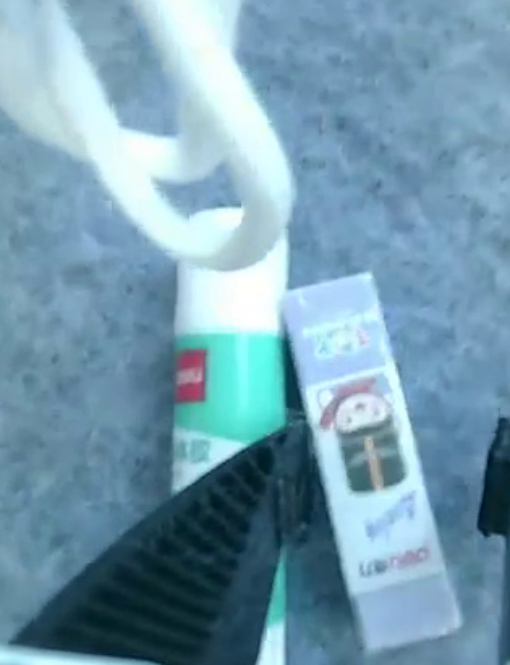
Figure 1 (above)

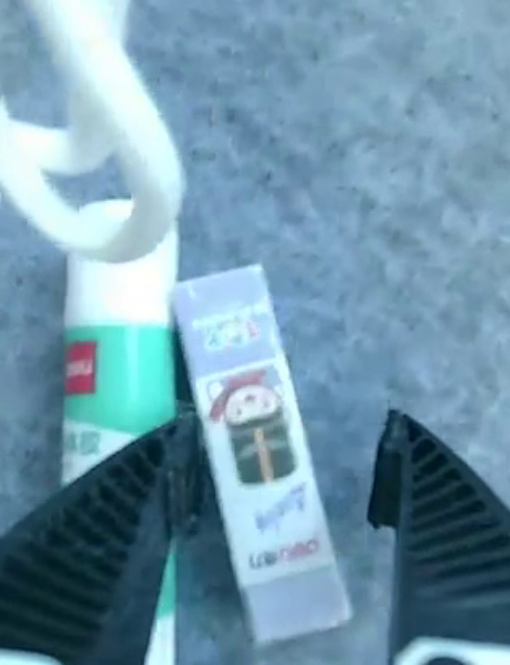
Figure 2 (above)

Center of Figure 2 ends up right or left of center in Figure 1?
Right.

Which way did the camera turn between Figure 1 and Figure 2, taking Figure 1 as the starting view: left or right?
Right.

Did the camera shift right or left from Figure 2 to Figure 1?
Left.

